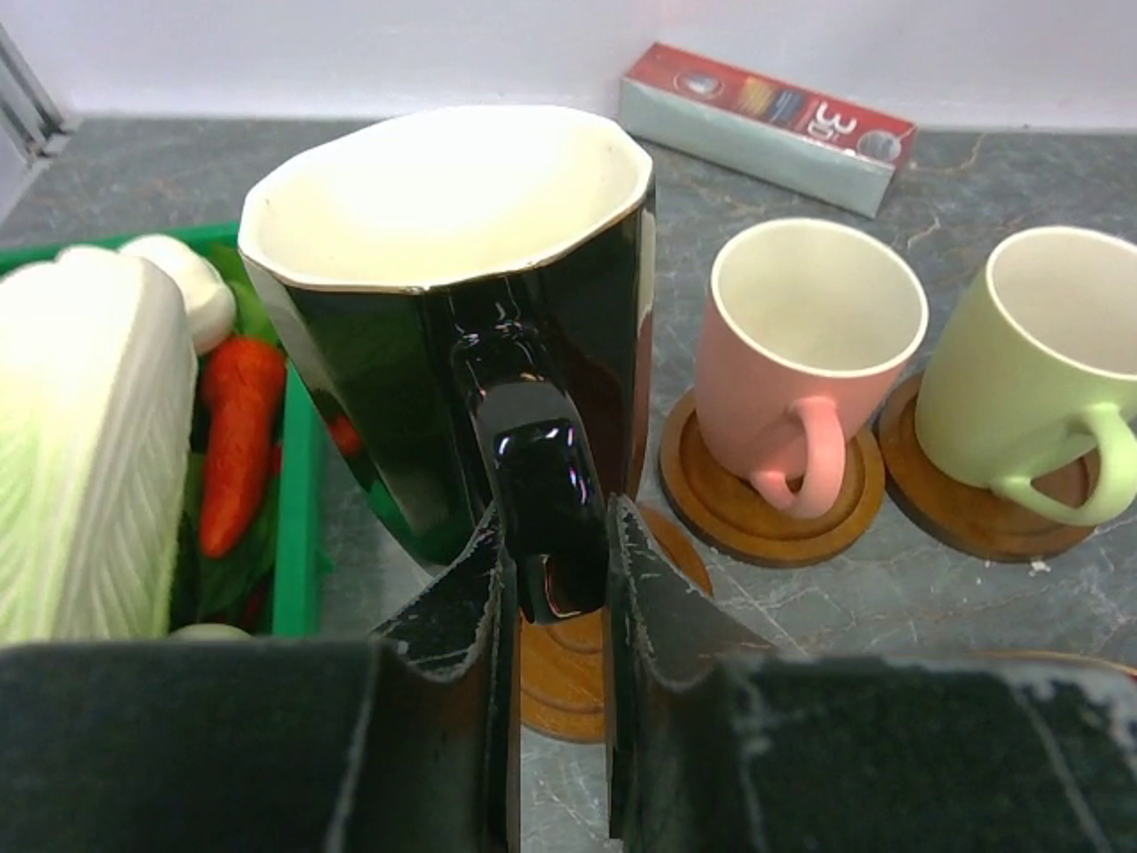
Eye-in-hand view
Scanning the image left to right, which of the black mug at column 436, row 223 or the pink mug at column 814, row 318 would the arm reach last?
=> the pink mug
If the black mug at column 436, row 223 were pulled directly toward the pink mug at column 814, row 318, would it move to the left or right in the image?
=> right
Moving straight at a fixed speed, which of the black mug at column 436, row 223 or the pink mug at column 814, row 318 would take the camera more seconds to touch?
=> the pink mug
